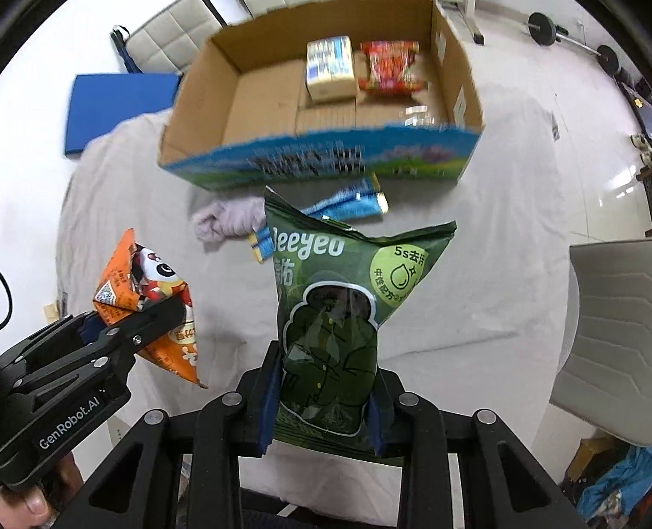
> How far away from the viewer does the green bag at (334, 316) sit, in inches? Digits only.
3.2
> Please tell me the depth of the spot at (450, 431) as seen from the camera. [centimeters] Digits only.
5.9
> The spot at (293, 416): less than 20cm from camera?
Yep.
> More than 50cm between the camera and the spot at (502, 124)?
Nope.
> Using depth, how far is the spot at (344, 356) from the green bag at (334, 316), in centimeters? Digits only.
1.3
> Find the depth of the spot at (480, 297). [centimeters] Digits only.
25.6
